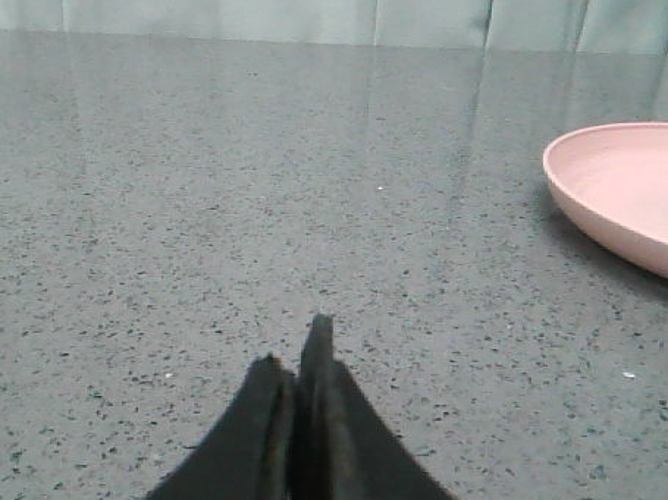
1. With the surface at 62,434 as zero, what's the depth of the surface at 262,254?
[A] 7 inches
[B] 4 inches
B
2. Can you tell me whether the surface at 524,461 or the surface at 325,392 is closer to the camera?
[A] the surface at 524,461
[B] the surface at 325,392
B
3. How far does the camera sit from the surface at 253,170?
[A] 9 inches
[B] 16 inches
B
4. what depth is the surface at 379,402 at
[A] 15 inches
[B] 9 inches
B
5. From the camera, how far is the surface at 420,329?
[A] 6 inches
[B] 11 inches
B
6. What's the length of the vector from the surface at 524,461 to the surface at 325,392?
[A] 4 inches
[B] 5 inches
B
